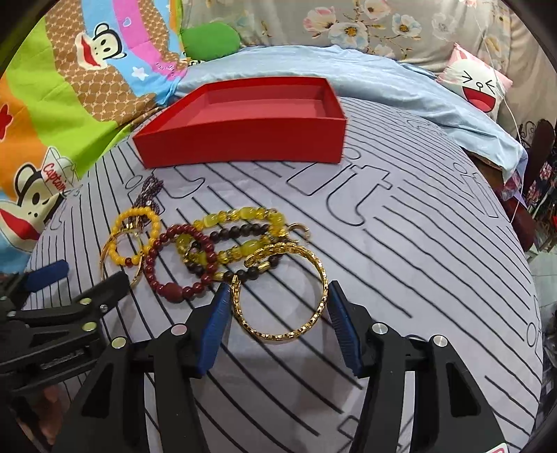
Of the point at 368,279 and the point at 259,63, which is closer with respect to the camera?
the point at 368,279

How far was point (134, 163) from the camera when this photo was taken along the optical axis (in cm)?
25.1

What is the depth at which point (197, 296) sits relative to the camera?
0.133m

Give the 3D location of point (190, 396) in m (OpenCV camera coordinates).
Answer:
(-0.026, 0.047, 0.045)

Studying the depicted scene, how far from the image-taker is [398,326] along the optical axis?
112mm

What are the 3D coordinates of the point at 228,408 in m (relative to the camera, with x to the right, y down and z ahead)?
(-0.029, 0.097, 0.089)

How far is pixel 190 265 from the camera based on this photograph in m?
0.143

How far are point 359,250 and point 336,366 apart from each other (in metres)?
0.082

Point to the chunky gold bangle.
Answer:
(282, 296)

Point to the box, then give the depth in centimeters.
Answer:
[244, 139], 19.9 centimeters

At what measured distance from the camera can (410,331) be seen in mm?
109

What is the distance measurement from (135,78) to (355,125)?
1.906 feet

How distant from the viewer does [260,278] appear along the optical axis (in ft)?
0.460

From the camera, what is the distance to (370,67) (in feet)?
1.941

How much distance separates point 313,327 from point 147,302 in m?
0.116

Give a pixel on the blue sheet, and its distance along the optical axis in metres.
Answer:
(383, 80), 0.426 metres

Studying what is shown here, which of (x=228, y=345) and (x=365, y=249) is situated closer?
(x=228, y=345)

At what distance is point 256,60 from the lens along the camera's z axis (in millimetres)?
597

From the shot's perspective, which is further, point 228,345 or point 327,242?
point 327,242

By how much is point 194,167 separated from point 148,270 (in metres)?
0.131
